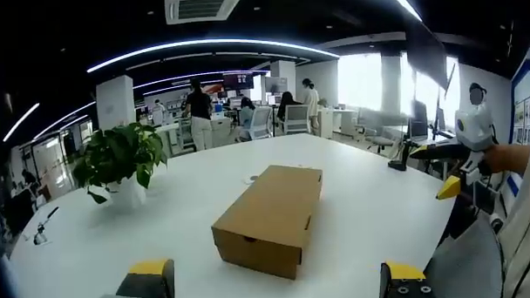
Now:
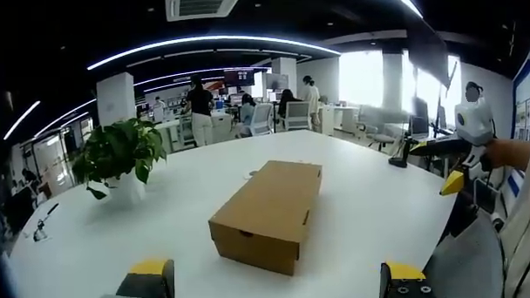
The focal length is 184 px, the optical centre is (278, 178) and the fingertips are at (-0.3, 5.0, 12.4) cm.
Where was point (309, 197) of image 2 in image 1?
[311, 202]
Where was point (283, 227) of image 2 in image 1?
[285, 232]
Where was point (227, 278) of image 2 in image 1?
[230, 282]
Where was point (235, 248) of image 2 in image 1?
[238, 253]
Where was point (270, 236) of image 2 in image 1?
[273, 241]
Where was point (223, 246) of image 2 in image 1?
[226, 251]
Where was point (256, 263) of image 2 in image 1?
[259, 268]
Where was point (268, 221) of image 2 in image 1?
[271, 227]
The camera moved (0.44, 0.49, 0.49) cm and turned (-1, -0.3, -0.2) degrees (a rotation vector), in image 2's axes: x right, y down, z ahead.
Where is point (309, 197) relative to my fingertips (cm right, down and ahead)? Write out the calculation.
Match in image 1: (311, 202)
Lens distortion: small
Corrected for the turn = (311, 202) rotated by (1, 0.3, 0.2) degrees = (312, 199)
Disparity in x = 312 − 309 = 3 px, too small to triangulate
Depth ≈ 35.0 cm
Right of the camera ≈ 6.1 cm
Down from the camera ≈ 3.6 cm
From the fingertips = (right, down, depth) − fingertips = (6.1, 3.6, 35.0) − (-0.3, 5.0, 12.4) = (6.4, -1.4, 22.6) cm
Is that point where the fingertips would close? no
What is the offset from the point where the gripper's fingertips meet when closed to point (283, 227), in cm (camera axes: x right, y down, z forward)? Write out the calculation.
Match in image 1: (285, 232)
Lens distortion: small
Corrected for the turn = (285, 232) rotated by (1, 0.3, 0.2) degrees = (286, 229)
Disparity in x = 286 − 283 = 3 px, too small to triangulate
Depth ≈ 27.5 cm
Right of the camera ≈ 0.8 cm
Down from the camera ≈ 7.5 cm
From the fingertips = (right, down, depth) − fingertips = (0.8, 7.5, 27.5) − (-0.3, 5.0, 12.4) = (1.1, 2.5, 15.1) cm
Is that point where the fingertips would close? no
